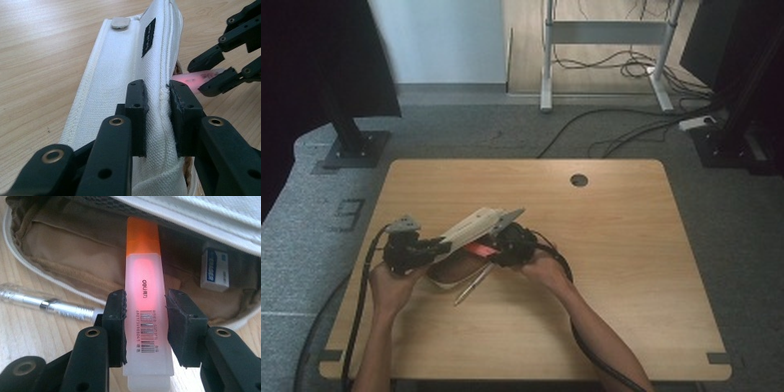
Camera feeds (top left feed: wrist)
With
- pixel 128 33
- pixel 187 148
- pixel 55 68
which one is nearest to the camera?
pixel 187 148

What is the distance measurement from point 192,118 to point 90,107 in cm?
13.0

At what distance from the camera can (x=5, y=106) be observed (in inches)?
7.25

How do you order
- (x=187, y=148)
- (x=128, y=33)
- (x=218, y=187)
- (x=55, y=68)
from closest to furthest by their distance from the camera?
(x=218, y=187) < (x=187, y=148) < (x=55, y=68) < (x=128, y=33)

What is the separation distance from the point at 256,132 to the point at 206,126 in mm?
190

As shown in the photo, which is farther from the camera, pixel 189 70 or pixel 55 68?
pixel 55 68

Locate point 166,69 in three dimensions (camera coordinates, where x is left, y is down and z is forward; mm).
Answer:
(-26, -20, 123)

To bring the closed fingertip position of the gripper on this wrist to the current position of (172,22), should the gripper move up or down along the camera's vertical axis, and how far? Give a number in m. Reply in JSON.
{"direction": "up", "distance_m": 0.071}

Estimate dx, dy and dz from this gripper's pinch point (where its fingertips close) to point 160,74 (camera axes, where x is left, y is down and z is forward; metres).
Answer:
(-0.001, -0.018, 0.007)

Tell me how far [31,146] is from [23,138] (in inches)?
0.45

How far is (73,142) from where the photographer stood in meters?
0.168

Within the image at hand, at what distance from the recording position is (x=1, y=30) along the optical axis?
24.1cm

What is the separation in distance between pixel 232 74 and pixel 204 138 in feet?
0.396

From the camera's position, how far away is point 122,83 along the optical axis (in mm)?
203

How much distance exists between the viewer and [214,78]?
6.81 inches

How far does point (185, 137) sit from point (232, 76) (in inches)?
4.45

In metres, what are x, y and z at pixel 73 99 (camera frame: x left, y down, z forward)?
(0.062, 0.001, 0.199)

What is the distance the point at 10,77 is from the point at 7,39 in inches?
2.48

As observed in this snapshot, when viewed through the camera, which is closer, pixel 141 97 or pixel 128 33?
pixel 141 97

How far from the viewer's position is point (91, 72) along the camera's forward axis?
0.699 feet

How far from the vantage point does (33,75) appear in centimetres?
20.9

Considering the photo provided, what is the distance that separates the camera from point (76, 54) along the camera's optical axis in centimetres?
23.6

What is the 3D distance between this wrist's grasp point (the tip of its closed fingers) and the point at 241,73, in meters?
0.101

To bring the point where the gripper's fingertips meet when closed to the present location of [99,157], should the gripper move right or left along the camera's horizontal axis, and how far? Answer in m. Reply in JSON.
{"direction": "left", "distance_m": 0.029}

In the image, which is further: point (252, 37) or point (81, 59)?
point (81, 59)

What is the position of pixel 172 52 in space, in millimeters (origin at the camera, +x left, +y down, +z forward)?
(-34, -37, 141)

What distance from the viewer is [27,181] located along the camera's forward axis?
0.172 feet
